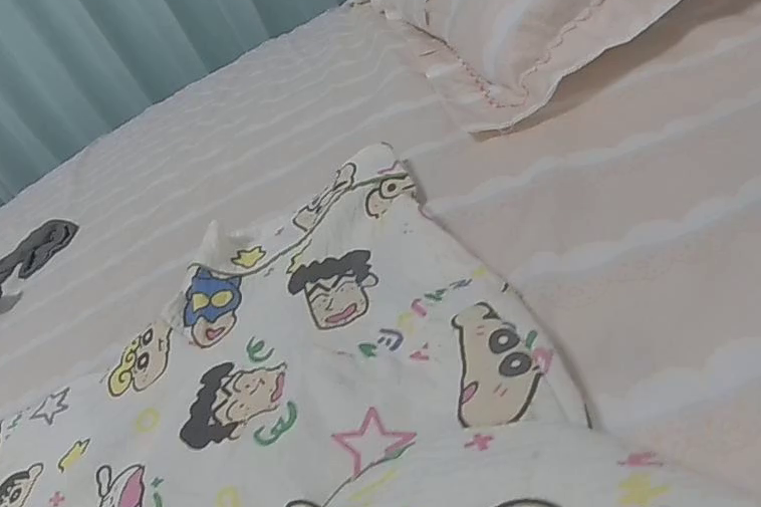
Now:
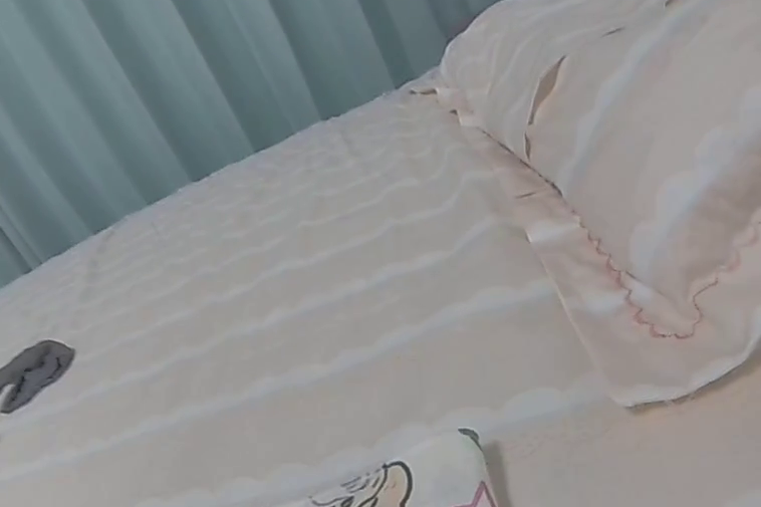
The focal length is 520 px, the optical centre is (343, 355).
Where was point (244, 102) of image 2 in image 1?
[198, 29]
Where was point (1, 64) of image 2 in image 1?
out of view
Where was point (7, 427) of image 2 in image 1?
[26, 286]
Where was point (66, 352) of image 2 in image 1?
[70, 226]
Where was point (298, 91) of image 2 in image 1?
[248, 14]
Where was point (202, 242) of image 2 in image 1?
[178, 135]
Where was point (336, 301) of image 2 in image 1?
[292, 137]
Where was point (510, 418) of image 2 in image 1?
[404, 159]
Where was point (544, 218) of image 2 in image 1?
[438, 63]
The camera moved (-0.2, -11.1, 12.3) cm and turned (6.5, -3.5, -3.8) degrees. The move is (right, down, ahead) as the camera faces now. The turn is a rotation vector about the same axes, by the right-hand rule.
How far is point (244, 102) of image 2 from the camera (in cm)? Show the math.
In image 1: (198, 29)
Lens distortion: too large to triangulate
Estimated depth ~ 123.9 cm
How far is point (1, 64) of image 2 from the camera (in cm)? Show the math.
In image 1: out of view, so can't triangulate
Estimated depth ~ 116.1 cm
